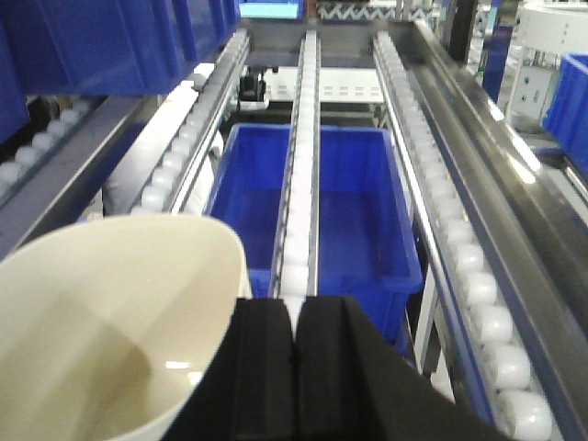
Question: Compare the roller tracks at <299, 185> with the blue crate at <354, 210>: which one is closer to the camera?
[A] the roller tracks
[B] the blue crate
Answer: A

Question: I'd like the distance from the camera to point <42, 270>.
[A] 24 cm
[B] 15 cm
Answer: A

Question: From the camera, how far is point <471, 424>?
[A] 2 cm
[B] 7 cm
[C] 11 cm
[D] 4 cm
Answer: B

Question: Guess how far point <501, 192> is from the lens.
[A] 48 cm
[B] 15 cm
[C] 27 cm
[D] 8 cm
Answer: A

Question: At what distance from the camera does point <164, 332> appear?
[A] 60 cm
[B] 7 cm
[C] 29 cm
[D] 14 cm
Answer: C

